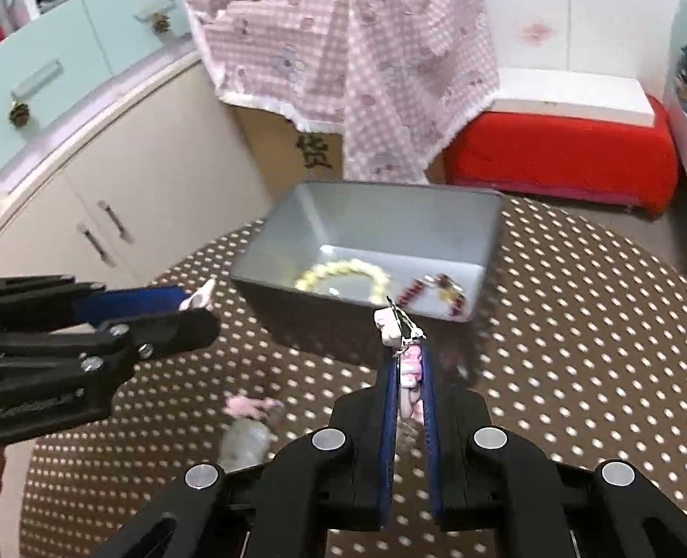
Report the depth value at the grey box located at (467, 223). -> Roughly 249 mm.
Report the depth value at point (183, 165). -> Roughly 949 mm.
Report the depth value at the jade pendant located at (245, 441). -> Roughly 229 mm.
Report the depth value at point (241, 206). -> Roughly 1166 mm.
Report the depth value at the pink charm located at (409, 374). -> Roughly 121 mm.
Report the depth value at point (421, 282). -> Roughly 275 mm.
